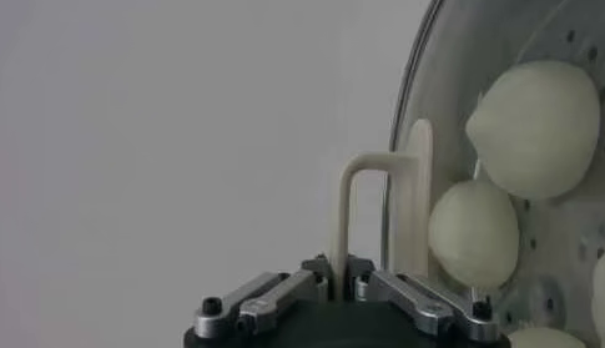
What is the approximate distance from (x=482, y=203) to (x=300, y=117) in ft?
0.95

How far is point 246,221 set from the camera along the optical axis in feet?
1.72

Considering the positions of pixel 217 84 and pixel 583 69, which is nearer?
pixel 583 69

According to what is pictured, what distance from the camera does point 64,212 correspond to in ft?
1.70

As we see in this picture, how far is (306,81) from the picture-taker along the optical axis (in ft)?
1.72

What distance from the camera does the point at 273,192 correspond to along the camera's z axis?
52.4 cm

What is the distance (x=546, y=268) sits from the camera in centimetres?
24.2

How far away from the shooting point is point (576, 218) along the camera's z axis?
0.22 m

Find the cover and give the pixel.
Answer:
(418, 197)

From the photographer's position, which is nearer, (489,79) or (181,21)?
(489,79)

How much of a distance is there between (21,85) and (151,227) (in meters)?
0.24

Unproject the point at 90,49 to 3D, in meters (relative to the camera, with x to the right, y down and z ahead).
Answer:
(-0.264, -0.155, 0.515)

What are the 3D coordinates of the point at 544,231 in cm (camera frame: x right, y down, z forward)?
(14.9, 3.5, 24.7)

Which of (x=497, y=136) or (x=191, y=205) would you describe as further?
(x=191, y=205)

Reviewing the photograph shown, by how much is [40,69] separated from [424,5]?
1.617 feet

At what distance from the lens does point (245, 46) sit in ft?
1.71

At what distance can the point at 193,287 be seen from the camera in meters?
0.52

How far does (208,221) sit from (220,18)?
0.26 m
